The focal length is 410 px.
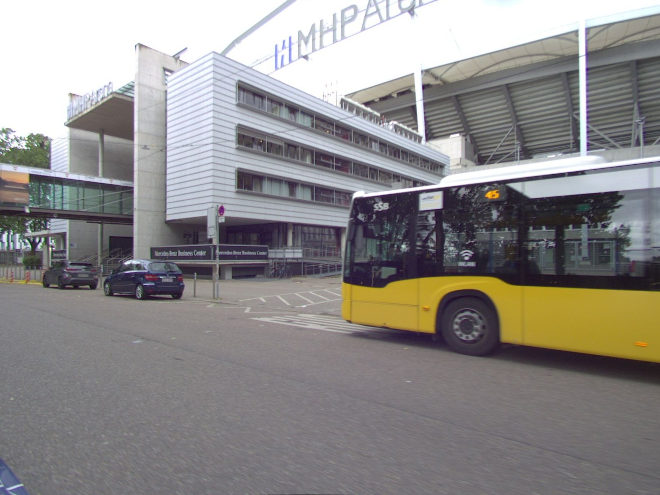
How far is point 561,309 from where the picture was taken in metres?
6.00

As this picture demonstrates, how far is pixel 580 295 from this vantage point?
5849mm

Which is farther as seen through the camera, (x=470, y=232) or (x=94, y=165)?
(x=94, y=165)

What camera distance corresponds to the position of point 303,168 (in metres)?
33.0

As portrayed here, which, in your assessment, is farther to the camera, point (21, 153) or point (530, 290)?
point (21, 153)

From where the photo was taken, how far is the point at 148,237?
31092 mm

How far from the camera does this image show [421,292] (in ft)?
24.0

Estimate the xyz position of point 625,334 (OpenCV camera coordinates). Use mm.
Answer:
(3786, 1087, 5521)

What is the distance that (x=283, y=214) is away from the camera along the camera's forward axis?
3116 centimetres

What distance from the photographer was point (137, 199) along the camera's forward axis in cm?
3044

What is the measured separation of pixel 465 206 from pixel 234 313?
25.0 ft

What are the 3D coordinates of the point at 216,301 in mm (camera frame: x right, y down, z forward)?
(-4499, 2068, 15996)

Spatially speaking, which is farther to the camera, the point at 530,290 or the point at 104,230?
the point at 104,230

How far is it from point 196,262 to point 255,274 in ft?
15.2

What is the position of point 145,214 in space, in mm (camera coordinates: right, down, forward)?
(-14210, -2493, 30870)

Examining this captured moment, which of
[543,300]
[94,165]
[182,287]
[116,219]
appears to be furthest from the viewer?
[94,165]

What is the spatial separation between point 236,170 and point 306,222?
7.82 m

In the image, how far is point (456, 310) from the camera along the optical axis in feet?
23.0

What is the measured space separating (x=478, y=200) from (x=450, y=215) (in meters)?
1.06

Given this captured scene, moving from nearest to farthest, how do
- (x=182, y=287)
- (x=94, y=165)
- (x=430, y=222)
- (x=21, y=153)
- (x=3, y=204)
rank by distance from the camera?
1. (x=430, y=222)
2. (x=182, y=287)
3. (x=3, y=204)
4. (x=94, y=165)
5. (x=21, y=153)

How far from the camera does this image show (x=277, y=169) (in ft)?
101

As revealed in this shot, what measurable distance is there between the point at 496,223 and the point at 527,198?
2.60 metres

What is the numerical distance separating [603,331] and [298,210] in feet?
91.4
